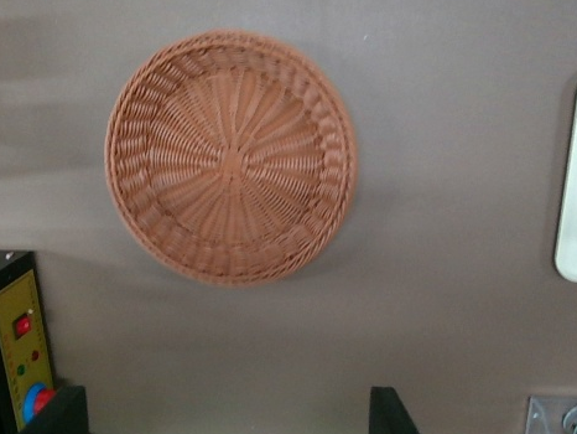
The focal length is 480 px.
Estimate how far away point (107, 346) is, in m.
0.70
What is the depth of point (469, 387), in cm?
67.9
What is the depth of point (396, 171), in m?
0.60
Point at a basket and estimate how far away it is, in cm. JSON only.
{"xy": [230, 159], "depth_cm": 59.1}
